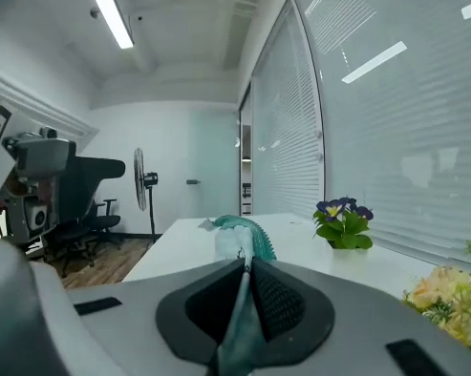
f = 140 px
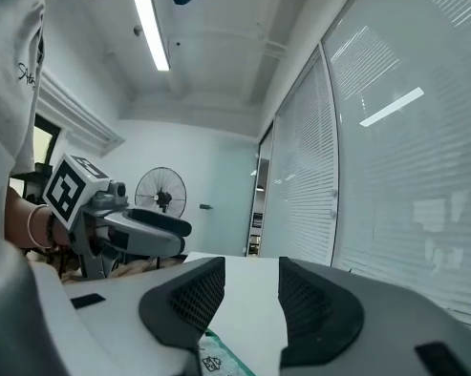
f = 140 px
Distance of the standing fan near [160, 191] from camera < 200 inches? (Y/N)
Y
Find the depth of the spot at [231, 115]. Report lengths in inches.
107.5
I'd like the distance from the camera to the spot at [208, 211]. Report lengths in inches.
94.8
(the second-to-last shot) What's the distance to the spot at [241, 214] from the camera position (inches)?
97.8
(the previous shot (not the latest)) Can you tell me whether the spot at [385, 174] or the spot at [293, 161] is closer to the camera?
spot at [385, 174]
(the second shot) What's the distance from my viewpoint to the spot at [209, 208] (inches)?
93.1
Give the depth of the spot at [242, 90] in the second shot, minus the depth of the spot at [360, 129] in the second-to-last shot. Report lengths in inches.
88.3
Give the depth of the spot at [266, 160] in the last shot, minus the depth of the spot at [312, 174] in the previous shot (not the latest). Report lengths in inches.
79.9
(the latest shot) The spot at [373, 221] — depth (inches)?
13.8
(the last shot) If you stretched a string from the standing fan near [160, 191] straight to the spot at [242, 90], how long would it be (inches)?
94.7
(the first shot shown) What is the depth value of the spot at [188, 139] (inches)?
91.2
